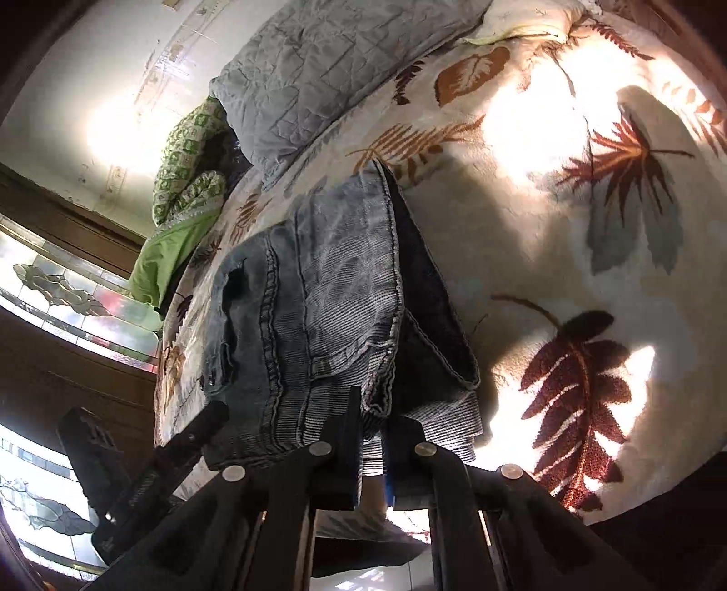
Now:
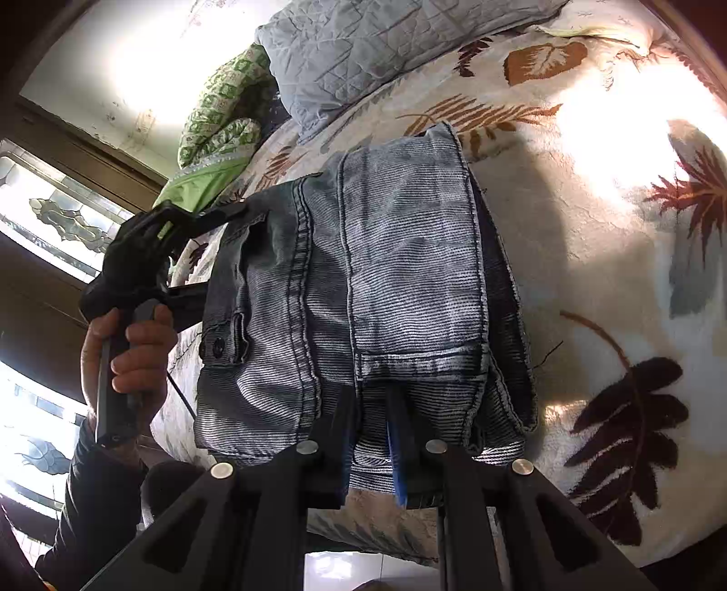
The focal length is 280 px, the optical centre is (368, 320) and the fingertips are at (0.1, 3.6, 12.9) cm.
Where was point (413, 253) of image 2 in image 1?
[348, 270]
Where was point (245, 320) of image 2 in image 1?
[230, 348]
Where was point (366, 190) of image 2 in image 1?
[313, 229]
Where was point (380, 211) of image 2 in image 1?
[323, 243]
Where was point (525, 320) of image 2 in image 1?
[455, 305]
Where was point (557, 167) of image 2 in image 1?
[481, 175]
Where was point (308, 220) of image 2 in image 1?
[275, 261]
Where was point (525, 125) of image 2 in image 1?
[452, 144]
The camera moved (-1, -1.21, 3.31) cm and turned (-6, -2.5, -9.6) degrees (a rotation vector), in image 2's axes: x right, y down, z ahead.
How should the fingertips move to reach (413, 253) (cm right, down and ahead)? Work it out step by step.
Match in image 1: (348, 270)
Lens distortion: too large to triangulate
Estimated depth: about 11.6 cm
Right of the camera = (x - centre x) * depth / focal length = (413 - 368) * 11.6 / 280 = 1.9 cm
Down from the camera = (y - centre y) * depth / focal length = (253 - 320) * 11.6 / 280 = -2.8 cm
From the fingertips = (right, down, depth) - fingertips = (1.9, -2.8, 11.6) - (0.1, 3.6, 12.9) = (1.8, -6.4, -1.3) cm
Between the fingers? no
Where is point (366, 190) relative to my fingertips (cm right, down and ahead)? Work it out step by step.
Match in image 1: (313, 229)
Lens distortion: too large to triangulate
Estimated depth: about 13.7 cm
Right of the camera: about -0.1 cm
Down from the camera: about -6.9 cm
From the fingertips = (right, down, depth) - fingertips = (-0.1, -6.9, 13.7) - (0.1, 3.6, 12.9) = (-0.2, -10.5, 0.8) cm
Between the fingers? no
